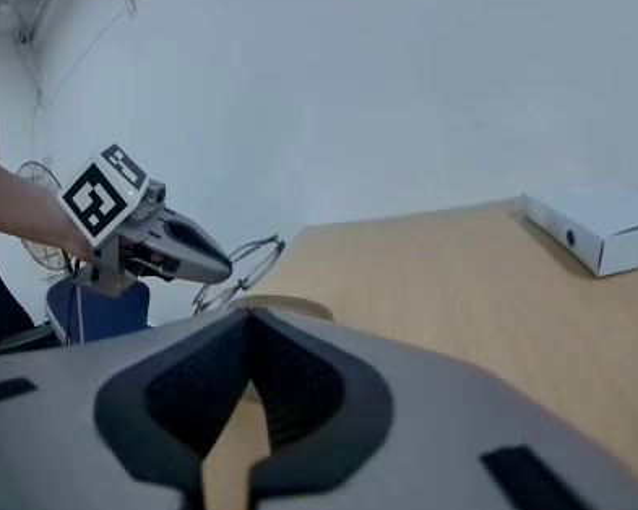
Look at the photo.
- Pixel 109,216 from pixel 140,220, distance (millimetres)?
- 35 millimetres
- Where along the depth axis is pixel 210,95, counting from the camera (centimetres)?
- 75.5 centimetres
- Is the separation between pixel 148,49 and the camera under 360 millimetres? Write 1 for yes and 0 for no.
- 0
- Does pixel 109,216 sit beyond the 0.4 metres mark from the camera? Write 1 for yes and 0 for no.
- 0
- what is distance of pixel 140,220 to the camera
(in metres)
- 0.199 metres
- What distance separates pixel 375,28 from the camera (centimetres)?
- 56.0 centimetres
